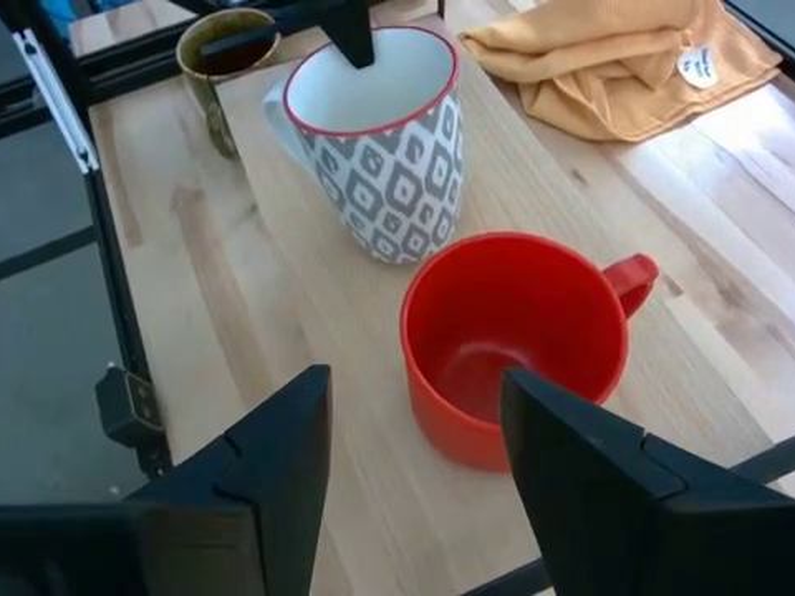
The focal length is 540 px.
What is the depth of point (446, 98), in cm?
24.4
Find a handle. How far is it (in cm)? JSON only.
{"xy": [633, 273], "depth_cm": 22.9}
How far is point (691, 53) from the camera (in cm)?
57.4
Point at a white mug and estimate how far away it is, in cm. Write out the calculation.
Position in the image: (398, 171)
Edges: (328, 44), (458, 211)
Size in pixels = sqrt((458 - 328)^2 + (211 - 44)^2) = 212 px
True size: about 10.9 cm
Depth = focal length * true size / size in pixels = 540 * 10.9 / 212 = 27.8 cm
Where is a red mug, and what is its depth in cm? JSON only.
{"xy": [510, 303], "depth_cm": 25.8}
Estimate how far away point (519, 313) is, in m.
0.262
